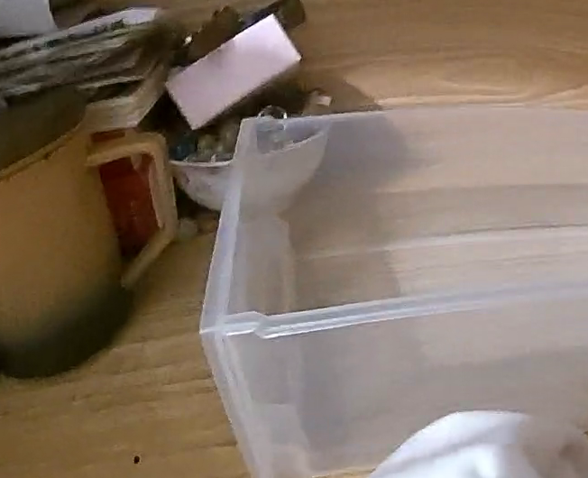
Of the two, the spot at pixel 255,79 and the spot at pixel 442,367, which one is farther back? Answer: The spot at pixel 255,79.
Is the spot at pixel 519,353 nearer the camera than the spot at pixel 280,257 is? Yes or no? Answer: Yes.
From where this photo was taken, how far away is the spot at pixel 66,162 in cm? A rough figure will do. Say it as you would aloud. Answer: Twenty-two centimetres.
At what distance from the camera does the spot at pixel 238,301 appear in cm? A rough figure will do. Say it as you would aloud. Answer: Fifteen centimetres.
